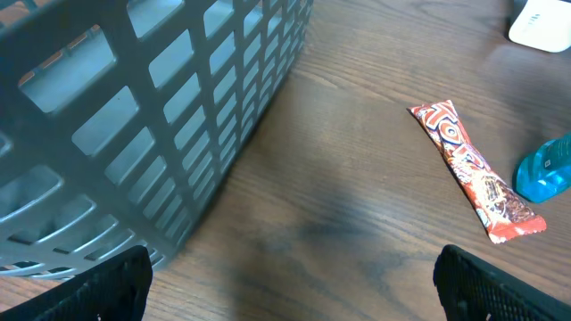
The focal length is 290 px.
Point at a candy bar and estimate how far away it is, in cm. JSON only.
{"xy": [472, 174], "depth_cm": 29.5}
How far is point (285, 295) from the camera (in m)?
0.243
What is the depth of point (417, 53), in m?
0.424
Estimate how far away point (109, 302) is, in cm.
7.7
